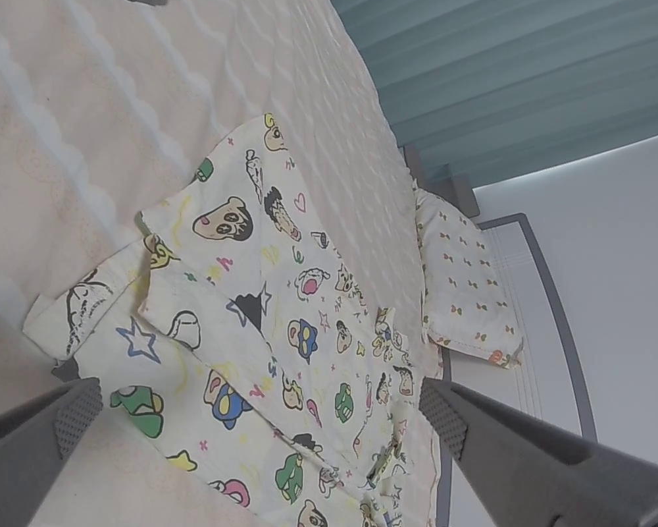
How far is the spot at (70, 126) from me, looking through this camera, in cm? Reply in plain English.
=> The range from the camera to the spot at (70, 126) is 14.8 cm.
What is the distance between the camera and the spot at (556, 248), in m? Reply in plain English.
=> Seen from the camera, the spot at (556, 248) lies at a depth of 1.348 m.
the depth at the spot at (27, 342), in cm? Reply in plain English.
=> The spot at (27, 342) sits 11.5 cm from the camera.
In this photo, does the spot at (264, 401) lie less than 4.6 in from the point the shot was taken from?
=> Nope
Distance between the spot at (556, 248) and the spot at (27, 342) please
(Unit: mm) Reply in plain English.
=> The 3D distance between the spot at (556, 248) and the spot at (27, 342) comes to 1654 mm.
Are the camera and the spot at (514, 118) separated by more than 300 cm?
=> Nope
